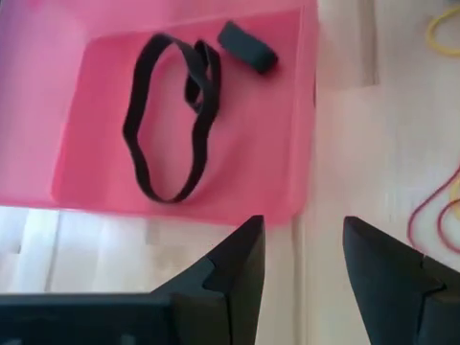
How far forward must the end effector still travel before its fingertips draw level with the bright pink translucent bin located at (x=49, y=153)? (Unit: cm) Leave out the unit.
16.9
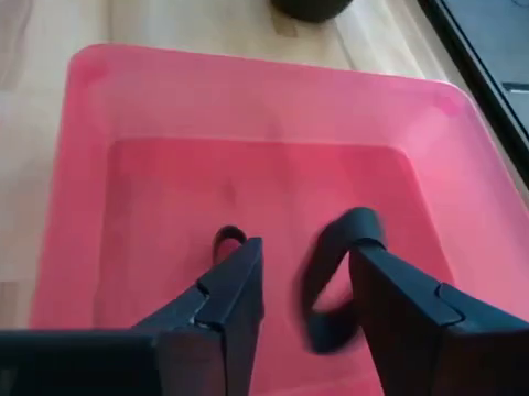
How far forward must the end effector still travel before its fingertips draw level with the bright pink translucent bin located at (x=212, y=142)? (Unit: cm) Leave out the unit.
15.7
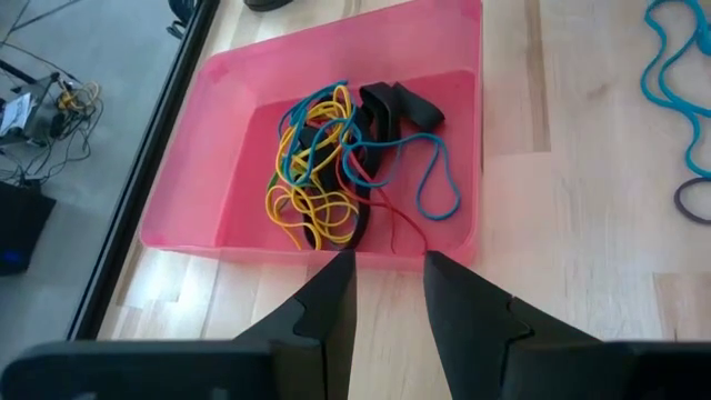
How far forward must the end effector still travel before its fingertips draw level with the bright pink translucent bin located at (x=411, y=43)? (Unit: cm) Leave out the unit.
20.9
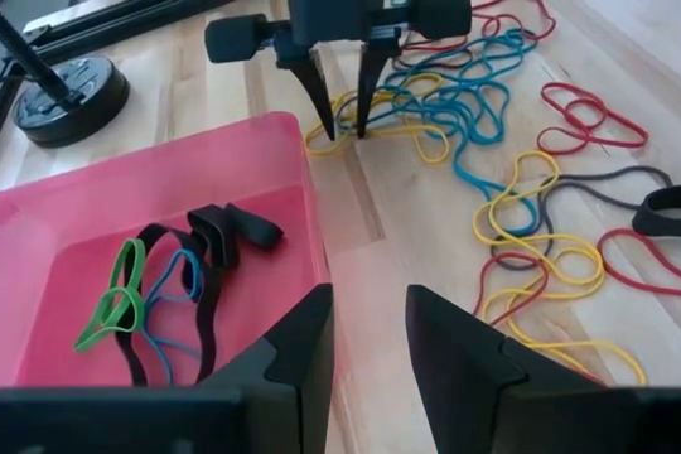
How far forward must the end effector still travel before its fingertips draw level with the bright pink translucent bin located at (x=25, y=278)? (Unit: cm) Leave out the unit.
19.3
